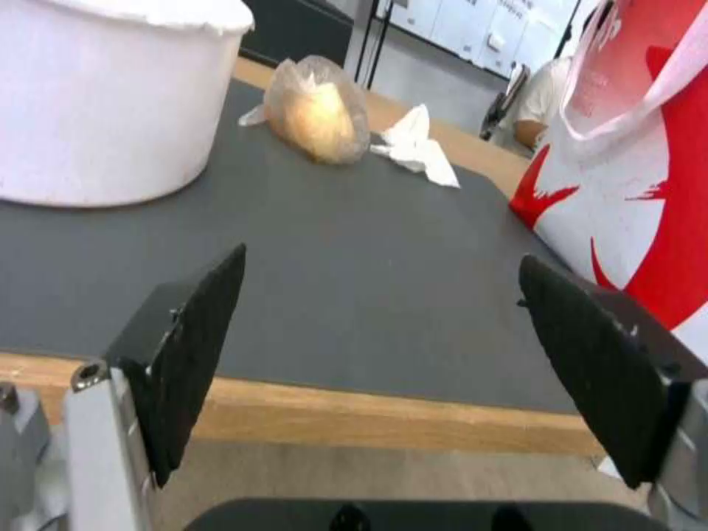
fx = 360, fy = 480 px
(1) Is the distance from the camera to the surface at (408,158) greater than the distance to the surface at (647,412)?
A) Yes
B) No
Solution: A
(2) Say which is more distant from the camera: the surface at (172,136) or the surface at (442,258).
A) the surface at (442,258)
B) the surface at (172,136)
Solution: A
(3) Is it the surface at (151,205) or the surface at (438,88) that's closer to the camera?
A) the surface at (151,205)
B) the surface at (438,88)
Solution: A
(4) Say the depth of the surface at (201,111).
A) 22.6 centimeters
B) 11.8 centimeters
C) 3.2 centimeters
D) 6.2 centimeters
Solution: A
